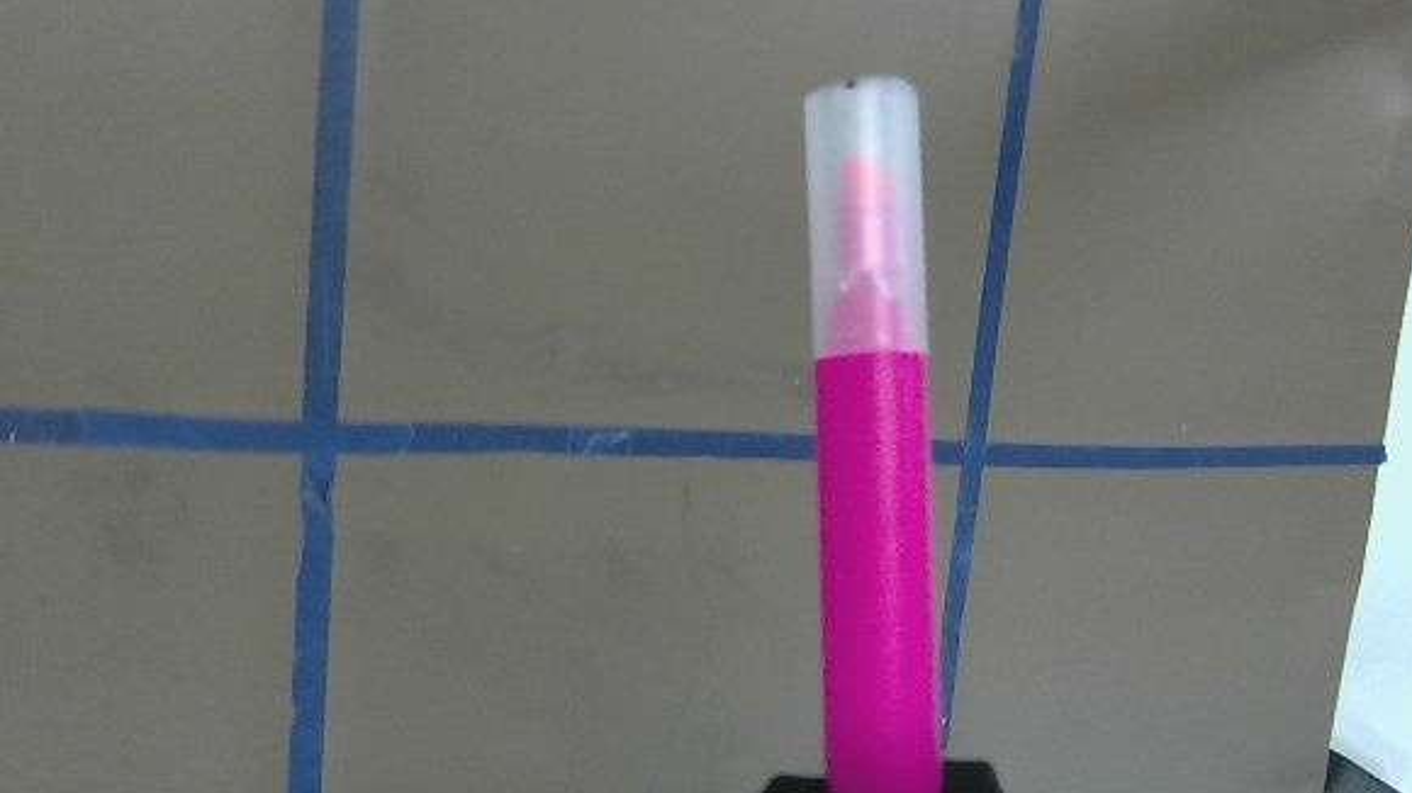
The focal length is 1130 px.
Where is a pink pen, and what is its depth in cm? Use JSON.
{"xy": [863, 120], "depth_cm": 15.5}
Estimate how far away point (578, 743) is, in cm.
39.6
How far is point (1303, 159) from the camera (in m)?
0.49
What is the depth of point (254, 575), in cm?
34.2
